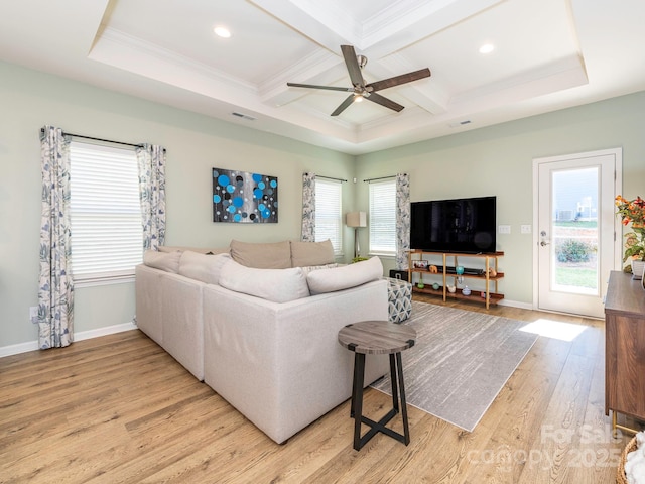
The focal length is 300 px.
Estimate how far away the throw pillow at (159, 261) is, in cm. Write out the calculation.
Opposite edges: (143, 256), (179, 263)
Physical size ≈ 37.0 cm
Size in pixels = √((179 - 143)² + (263 - 256)²) = 37 px
Depth = focal length · physical size / size in pixels = 300 · 37.0 / 37 = 300.0 cm
